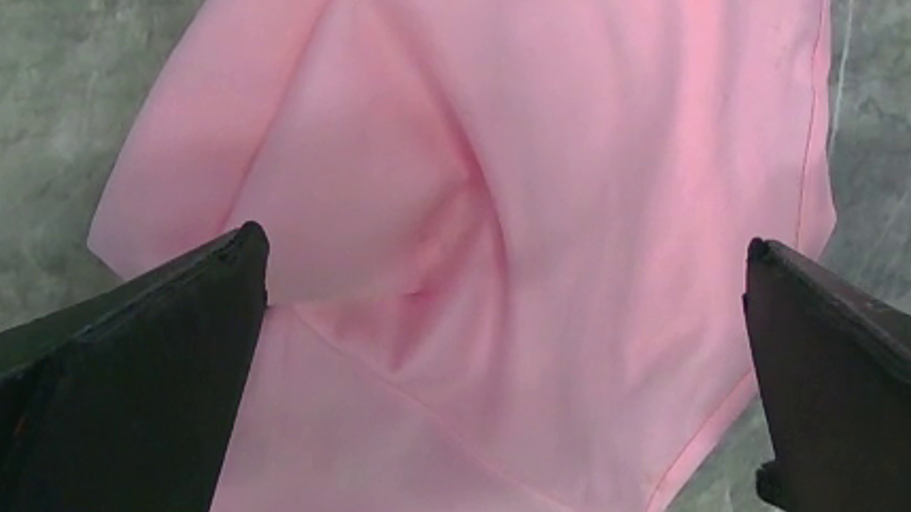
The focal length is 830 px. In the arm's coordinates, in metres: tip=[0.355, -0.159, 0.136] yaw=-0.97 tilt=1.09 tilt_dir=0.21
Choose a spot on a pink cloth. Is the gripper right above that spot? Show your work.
Pink cloth: at (508, 100)
Where the gripper would land: (290, 238)
Gap right in the image ≈ 0.067 m
Gap up in the image ≈ 0.045 m
Image right, in the arm's axes = (cos(yaw), sin(yaw)) = (cos(-0.97), sin(-0.97)) = (0.565, -0.825)
Image up, in the arm's axes = (-sin(yaw), cos(yaw)) = (0.825, 0.565)
Move = gap right × image right + gap up × image up = 0.067 × (0.565, -0.825) + 0.045 × (0.825, 0.565) = (0.075, -0.030) m
New position = tip + move = (0.355, -0.159) + (0.075, -0.030) = (0.430, -0.189) m
Distance to move = √(0.075² + (-0.030)²) = 0.081 m
Lined up (within 0.02 m)? 0.081 ≥ 0.02, so no
